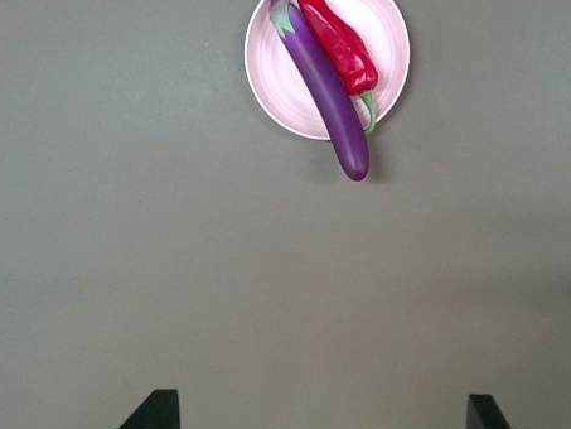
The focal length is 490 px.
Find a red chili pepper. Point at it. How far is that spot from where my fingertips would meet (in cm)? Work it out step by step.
Where the fingertips would meet: at (323, 422), depth ≈ 16.4 cm
Red chili pepper: at (340, 42), depth ≈ 55.8 cm
Ahead = object depth - fingertip depth = 55.8 - 16.4 = 39.4 cm
Right of the fingertips ≈ -0.5 cm
Down from the fingertips ≈ -28.6 cm
Distance = sqrt(ahead^2 + right^2 + down^2) = sqrt(39.4^2 + (-0.5)^2 + (-28.6)^2) = 48.7 cm
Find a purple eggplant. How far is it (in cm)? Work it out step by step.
Location: (327, 87)
Opposite edges: (306, 84), (334, 70)
Size in the image = sqrt((334 - 306)^2 + (84 - 70)^2) = 31 px
Actual size ≈ 3.6 cm
Depth = focal length * actual size / size in the image = 490 * 3.6 / 31 = 56.9 cm
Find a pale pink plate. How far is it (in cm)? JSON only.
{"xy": [359, 1], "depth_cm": 58.1}
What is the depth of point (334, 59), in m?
0.565
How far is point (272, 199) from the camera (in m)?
0.648
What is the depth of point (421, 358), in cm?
68.1
